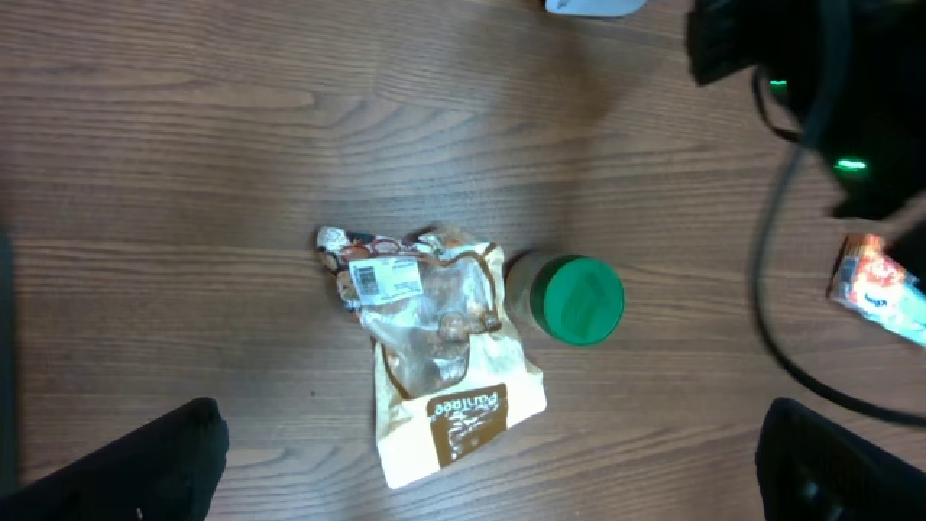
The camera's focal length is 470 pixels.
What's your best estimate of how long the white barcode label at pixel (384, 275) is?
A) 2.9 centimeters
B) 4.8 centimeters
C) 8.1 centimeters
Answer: B
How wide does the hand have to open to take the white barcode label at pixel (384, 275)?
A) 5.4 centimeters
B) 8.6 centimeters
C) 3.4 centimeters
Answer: C
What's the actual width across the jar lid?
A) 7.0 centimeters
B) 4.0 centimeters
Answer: A
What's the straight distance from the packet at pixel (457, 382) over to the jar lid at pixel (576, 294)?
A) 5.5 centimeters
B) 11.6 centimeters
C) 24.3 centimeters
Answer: B
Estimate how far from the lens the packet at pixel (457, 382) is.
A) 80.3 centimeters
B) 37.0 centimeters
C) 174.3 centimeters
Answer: B
